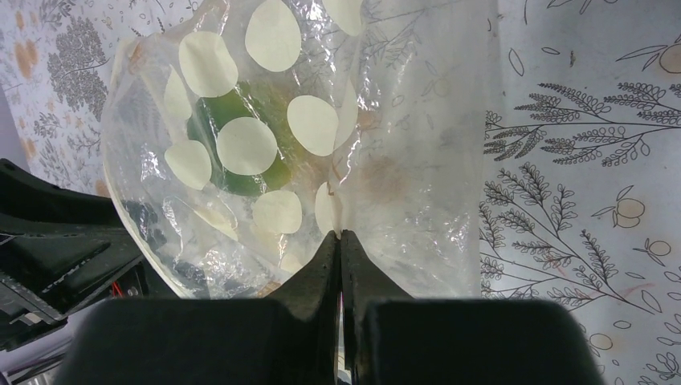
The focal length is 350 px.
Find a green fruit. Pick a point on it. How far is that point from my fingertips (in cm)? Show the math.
Where the fingertips would meet: at (341, 239), depth ≈ 14.9 cm
Green fruit: at (261, 103), depth ≈ 18.8 cm
Forward = object depth − fingertip depth = 18.8 − 14.9 = 3.9 cm
Right of the fingertips ≈ -4.4 cm
Down from the fingertips ≈ -6.9 cm
Distance = √(forward² + right² + down²) = √(3.9² + (-4.4)² + (-6.9)²) = 9.1 cm
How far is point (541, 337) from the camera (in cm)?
3.1
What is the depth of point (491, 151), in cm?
17.3
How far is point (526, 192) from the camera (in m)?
0.169
